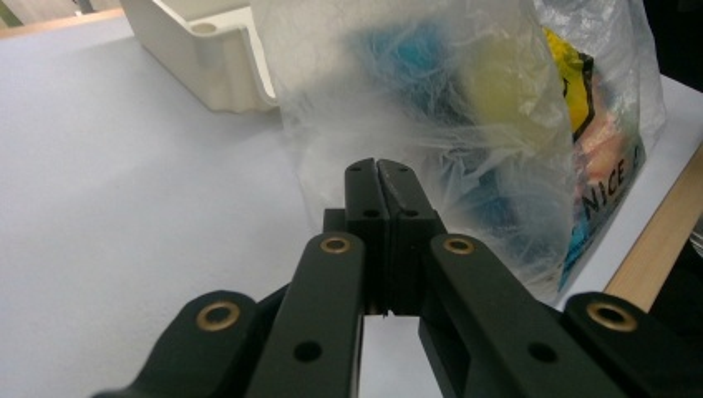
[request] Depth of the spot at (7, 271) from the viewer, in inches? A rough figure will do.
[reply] roughly 8 in
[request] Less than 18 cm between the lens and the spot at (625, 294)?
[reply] no
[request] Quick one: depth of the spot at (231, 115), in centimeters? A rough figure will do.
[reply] roughly 31 cm
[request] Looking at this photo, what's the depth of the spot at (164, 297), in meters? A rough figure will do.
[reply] roughly 0.20 m
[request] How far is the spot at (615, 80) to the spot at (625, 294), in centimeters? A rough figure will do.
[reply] roughly 14 cm
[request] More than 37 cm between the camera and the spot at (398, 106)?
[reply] no
